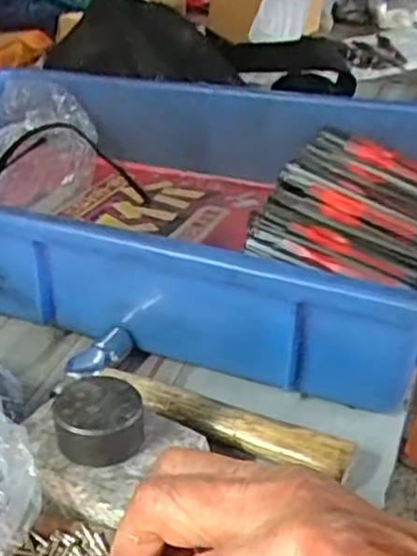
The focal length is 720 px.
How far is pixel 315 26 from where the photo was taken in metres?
1.245

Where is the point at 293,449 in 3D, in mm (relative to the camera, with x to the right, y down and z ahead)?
(38, 78, 325)

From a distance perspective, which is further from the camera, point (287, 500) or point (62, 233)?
point (62, 233)

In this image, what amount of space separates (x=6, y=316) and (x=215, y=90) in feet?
0.916

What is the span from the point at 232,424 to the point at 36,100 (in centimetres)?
41.8

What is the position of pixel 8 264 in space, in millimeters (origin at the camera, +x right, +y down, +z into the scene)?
(-116, -8, 410)

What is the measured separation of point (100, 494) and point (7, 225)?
173mm

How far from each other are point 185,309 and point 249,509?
17.4 centimetres

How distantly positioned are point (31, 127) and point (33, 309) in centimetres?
27.7

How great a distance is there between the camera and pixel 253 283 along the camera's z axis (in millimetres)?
345

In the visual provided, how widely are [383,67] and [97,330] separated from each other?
694 millimetres

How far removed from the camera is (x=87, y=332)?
1.378ft

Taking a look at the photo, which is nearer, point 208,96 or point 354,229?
point 354,229

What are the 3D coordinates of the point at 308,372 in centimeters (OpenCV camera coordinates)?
(5.1, 4.9, 37.3)

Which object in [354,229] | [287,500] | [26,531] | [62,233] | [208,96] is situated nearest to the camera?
[287,500]

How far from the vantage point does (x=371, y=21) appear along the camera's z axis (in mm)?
1320

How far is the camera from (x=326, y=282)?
1.092ft

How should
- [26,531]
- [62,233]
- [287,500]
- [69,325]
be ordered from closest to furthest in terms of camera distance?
[287,500], [26,531], [62,233], [69,325]

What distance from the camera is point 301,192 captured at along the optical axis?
0.484 meters

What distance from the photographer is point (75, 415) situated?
11.30 inches

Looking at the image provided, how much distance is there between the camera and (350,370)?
36.0cm

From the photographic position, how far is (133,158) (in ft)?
2.184

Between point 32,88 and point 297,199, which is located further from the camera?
point 32,88
